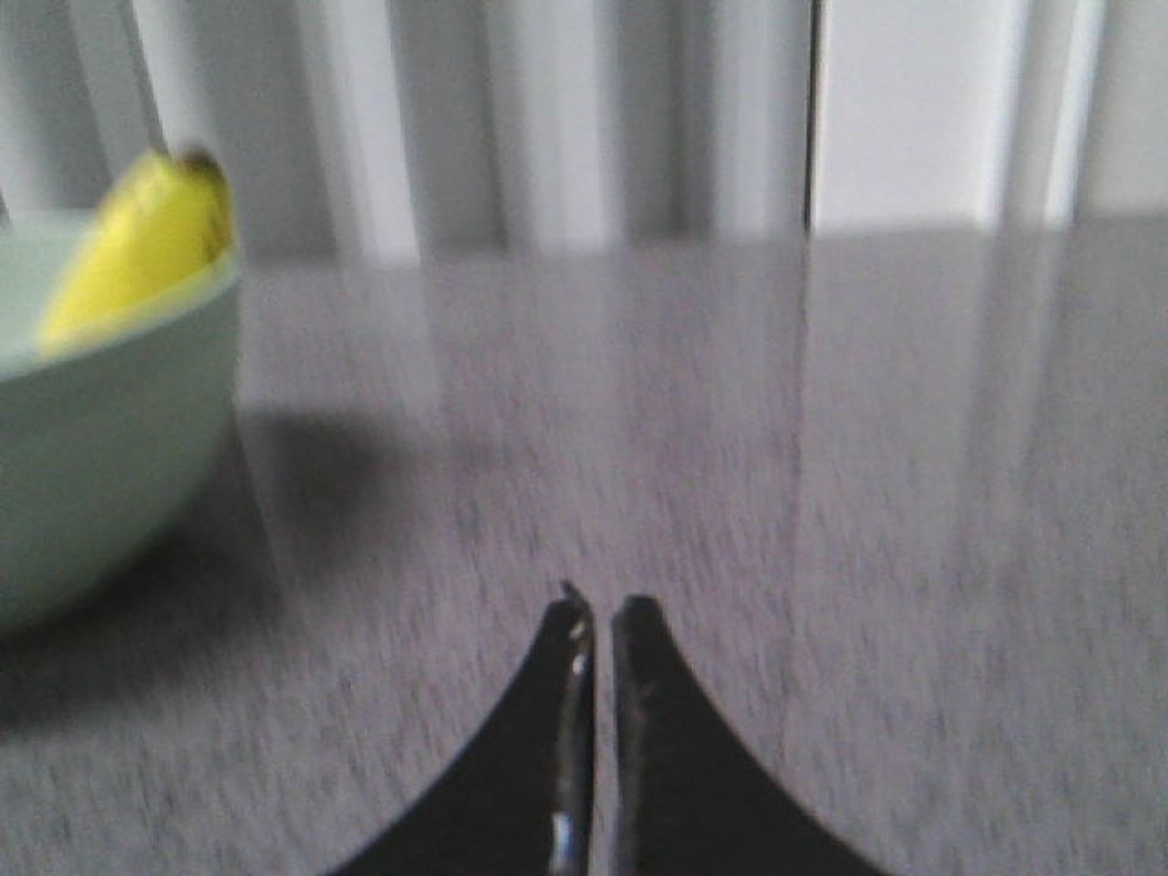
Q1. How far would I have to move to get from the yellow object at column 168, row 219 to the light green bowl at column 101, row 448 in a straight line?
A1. approximately 79 mm

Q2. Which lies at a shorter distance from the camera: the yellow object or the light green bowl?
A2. the light green bowl

